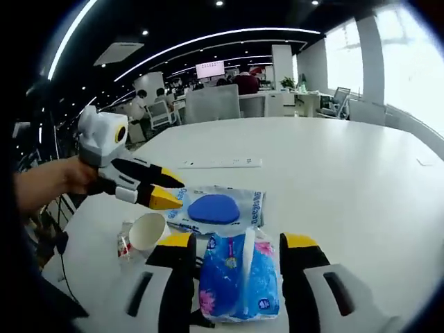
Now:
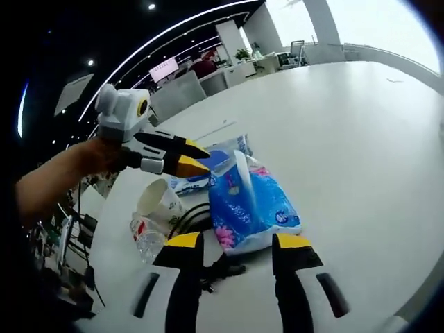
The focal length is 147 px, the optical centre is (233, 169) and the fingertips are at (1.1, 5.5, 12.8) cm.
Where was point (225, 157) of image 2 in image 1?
[235, 215]
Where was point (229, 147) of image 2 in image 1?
[243, 200]
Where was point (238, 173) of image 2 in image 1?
[242, 251]
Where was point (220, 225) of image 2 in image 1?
[206, 291]
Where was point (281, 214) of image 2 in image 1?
[265, 302]
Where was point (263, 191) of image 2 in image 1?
[257, 276]
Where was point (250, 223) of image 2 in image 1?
[234, 302]
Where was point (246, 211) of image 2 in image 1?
[235, 288]
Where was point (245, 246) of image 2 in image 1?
[222, 320]
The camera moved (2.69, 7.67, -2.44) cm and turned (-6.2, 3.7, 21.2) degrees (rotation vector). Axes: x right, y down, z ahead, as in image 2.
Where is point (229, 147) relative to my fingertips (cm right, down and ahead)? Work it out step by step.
In image 1: (243, 200)
Lens distortion: small
With the camera's turn undone = (243, 200) rotated by (6.2, -3.7, -21.2) degrees = (241, 180)
Shift in y = 180 − 147 = 33 px
Pixels from centre = 180 − 169 = 11 px
Depth = (focal length × move down − pixels from centre × move ahead) / shift = (147 × 7.67 − 11 × (-2.44)) / 33 = (1127.49 − (-26.84)) / 33 = 1154.33 / 33 = 35.0 cm
Right of the camera = (x − centre x) × depth / focal length = (229 − 233) × 35.0 / 147 = -1.0 cm
Down from the camera = (y − centre y) × depth / focal length = (147 − 169) × 35.0 / 147 = -5.2 cm
Offset = (right, down, depth) − fingertips = (-1.0, -5.2, 35.0) − (1.1, 5.5, 12.8) = (-2.1, -10.7, 22.2) cm
Between the fingers? no
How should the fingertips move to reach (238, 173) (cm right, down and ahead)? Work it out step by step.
In image 1: (242, 251)
Lens distortion: too large to triangulate
Depth by eye ≈ 21.4 cm
Right of the camera = (x − centre x) × depth / focal length = (238 − 233) × 21.4 / 147 = 0.7 cm
Down from the camera = (y − centre y) × depth / focal length = (173 − 169) × 21.4 / 147 = 0.6 cm
Offset = (right, down, depth) − fingertips = (0.7, 0.6, 21.4) − (1.1, 5.5, 12.8) = (-0.4, -4.9, 8.6) cm
Between the fingers? no
